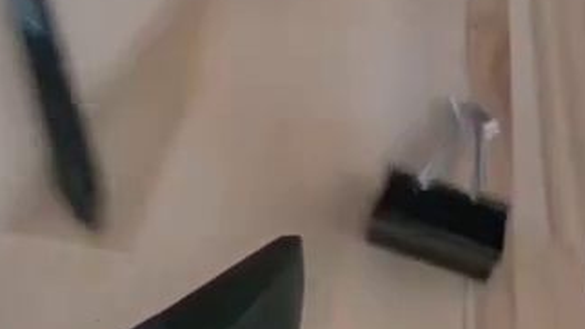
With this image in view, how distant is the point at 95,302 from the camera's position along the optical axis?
0.14 meters

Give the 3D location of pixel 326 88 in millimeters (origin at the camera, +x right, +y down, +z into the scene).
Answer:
(11, -23, 177)

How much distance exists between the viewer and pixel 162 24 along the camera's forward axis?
19.4 cm

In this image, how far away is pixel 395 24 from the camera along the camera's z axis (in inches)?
7.59

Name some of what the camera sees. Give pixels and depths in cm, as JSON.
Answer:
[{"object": "clip", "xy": [435, 228], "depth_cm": 13.9}]

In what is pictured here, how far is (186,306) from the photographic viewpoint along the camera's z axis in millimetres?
79

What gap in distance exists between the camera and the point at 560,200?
0.497ft

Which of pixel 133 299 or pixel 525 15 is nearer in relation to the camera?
pixel 133 299

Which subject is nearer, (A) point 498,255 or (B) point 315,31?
(A) point 498,255

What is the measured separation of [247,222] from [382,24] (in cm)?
8.4

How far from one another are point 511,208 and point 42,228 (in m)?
0.12

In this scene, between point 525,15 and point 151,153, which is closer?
point 151,153

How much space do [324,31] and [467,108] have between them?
53 millimetres

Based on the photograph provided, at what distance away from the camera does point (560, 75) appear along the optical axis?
17.8cm

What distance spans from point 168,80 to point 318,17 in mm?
53

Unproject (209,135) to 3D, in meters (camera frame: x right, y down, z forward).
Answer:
(-0.022, -0.008, 0.168)

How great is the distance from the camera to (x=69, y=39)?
191mm

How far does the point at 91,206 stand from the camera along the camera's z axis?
15.5cm
